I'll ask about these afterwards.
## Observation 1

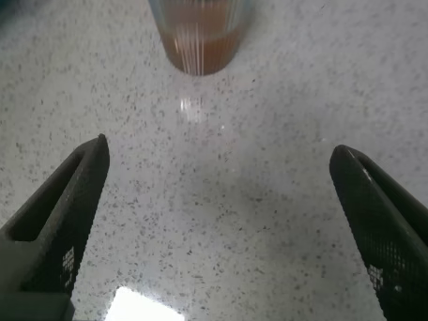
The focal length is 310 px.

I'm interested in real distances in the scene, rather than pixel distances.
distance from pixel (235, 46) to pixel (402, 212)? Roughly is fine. 9 inches
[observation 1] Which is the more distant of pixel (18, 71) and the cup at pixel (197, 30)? pixel (18, 71)
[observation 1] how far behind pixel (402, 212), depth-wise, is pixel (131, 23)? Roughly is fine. 8 inches
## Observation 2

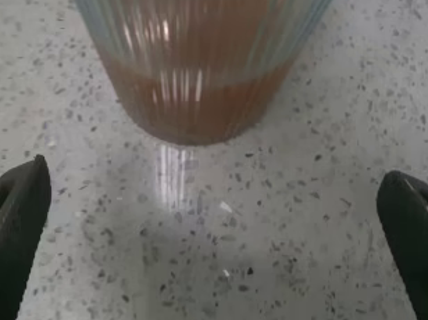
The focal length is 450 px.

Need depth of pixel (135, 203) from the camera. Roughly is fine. 7 inches
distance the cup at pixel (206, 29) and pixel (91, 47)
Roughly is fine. 4 inches
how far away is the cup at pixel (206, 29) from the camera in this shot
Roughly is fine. 4 inches
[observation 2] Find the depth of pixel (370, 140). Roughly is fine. 8 inches
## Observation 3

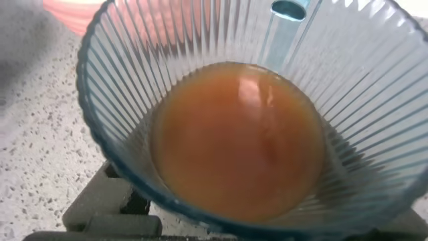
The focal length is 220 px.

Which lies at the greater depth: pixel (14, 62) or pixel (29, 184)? pixel (14, 62)
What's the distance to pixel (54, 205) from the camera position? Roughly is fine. 5 inches
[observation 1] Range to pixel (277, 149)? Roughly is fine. 11 inches
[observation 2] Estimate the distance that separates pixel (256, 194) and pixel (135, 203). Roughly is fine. 2 inches
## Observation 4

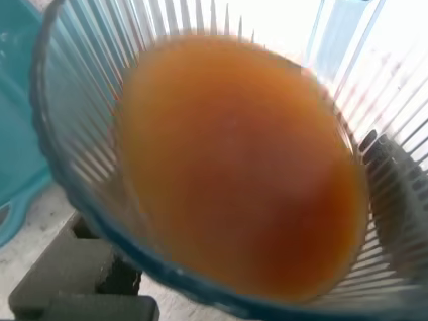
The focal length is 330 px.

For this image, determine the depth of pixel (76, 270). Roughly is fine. 3 inches
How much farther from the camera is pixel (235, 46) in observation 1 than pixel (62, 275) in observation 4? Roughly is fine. 8 inches
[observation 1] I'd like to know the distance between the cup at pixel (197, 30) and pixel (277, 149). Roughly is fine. 5 inches
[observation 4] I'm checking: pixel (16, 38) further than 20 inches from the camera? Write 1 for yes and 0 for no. 0
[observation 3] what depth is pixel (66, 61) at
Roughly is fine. 8 inches
